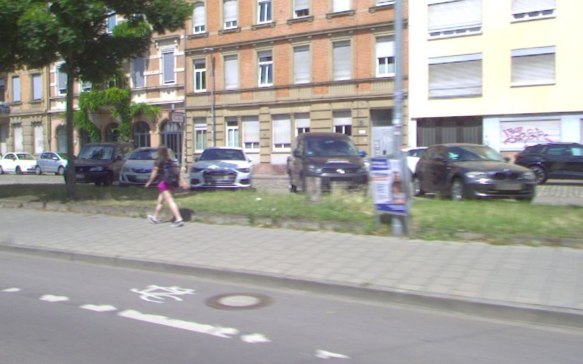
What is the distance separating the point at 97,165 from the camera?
62.2 feet

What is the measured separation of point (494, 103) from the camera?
2402cm

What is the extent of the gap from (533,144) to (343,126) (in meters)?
9.02

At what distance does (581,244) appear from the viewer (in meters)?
7.51

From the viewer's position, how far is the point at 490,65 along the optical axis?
78.7 feet

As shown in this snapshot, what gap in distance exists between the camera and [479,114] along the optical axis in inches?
959

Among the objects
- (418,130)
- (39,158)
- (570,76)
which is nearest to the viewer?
(570,76)

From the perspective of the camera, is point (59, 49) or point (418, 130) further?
point (418, 130)

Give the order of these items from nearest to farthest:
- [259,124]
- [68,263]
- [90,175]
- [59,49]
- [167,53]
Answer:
[68,263] < [59,49] < [90,175] < [259,124] < [167,53]

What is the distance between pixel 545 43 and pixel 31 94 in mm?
35201

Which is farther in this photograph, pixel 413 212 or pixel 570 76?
pixel 570 76

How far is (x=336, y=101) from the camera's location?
2759 centimetres

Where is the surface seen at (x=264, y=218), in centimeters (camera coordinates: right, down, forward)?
(-53, 68, 1007)

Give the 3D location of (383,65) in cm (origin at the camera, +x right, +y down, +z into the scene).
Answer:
(463, -567, 2668)

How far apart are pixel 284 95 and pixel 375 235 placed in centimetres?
2108

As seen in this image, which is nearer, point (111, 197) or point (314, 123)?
point (111, 197)

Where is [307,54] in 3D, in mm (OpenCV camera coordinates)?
(862, -6670, 28521)

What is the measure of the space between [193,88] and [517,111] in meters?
18.4

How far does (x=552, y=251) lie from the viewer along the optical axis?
7441mm

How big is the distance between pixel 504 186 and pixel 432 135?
1456 centimetres

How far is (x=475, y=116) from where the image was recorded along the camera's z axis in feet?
80.2

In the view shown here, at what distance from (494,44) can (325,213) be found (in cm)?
1771

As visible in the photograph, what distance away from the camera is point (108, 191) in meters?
16.1
